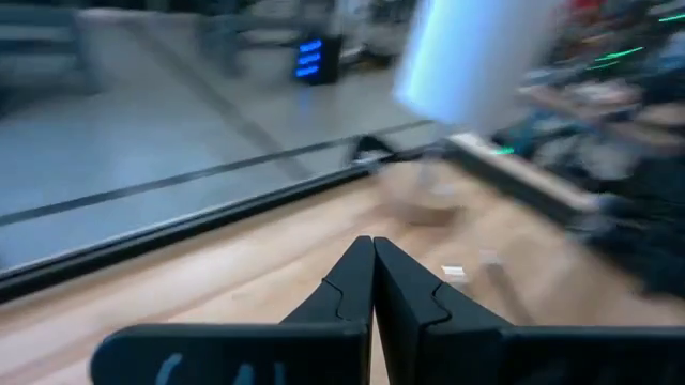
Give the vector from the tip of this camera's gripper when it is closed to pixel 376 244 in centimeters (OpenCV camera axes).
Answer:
(-0.1, -0.5, -1.0)

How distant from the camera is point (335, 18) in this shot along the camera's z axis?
3884mm

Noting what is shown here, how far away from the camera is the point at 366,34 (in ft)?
14.747

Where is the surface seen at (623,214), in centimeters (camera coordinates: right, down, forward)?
(45.3, 3.1, 55.8)

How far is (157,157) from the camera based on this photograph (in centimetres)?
201.4

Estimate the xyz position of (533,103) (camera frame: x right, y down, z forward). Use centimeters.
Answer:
(83.7, -40.9, 152.6)

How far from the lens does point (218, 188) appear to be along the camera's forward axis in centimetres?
189.4

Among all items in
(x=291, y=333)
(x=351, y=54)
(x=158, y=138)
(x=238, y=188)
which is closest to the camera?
(x=291, y=333)

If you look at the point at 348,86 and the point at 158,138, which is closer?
the point at 158,138

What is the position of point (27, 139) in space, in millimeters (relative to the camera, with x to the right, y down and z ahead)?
(-1761, -310, 1904)

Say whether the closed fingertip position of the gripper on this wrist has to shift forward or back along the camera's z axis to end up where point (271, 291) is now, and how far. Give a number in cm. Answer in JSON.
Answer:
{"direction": "forward", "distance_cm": 27.6}

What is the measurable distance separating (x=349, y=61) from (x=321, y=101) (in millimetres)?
1105

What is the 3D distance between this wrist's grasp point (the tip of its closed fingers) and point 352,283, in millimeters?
38

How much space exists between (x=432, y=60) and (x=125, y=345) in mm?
455

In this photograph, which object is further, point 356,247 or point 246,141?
point 246,141

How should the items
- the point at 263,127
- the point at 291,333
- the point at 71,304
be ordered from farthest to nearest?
the point at 263,127, the point at 71,304, the point at 291,333

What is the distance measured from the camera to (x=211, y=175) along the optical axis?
1973mm

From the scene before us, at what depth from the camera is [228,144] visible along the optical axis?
2291 millimetres

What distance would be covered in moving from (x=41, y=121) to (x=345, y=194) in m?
2.411

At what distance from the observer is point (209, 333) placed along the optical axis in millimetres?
34

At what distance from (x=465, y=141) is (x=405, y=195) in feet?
1.197

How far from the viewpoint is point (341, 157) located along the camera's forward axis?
2.478 m

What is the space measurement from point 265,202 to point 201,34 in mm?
3838

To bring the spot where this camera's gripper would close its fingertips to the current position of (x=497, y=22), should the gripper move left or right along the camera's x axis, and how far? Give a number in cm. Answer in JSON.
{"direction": "right", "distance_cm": 15.8}

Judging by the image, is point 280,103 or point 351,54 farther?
point 351,54

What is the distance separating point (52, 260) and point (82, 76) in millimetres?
3079

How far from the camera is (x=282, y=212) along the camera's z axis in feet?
1.650
